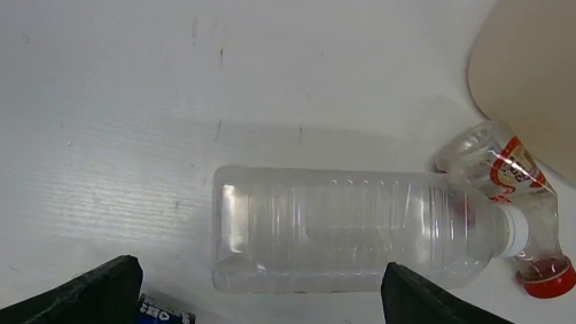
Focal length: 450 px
If you stood facing the lens, would the bottle @ 294,230 be on your right compared to the red cap @ 554,287? Answer: Yes
Which way should the wrist shift in the image, right or left, to go from hovering above the bottle @ 294,230 to hovering above the red cap @ 554,287? Answer: Right
If objects were handed over in order from the top of the image to the bottom, which of the red cap @ 554,287 or the bottle @ 294,230 would be handed over last? Answer: The red cap
